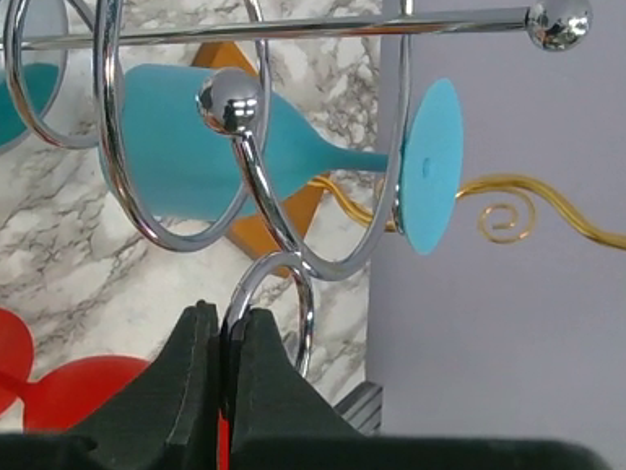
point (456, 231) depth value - 78.4 centimeters
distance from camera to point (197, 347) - 11.0 centimeters
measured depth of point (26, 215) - 38.3 centimeters
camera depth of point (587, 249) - 70.9 centimeters
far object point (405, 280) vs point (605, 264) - Point (405, 280)
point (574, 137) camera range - 69.1 centimeters
